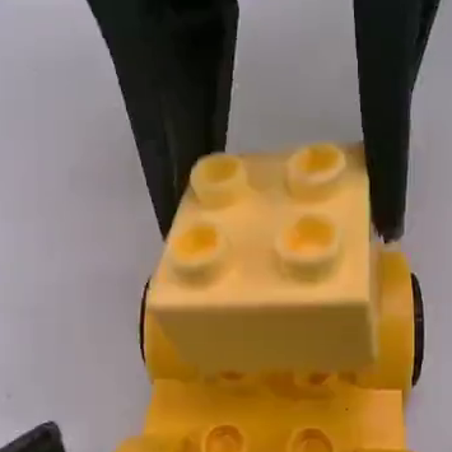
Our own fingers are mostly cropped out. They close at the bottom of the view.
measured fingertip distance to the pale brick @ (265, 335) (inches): 1.0
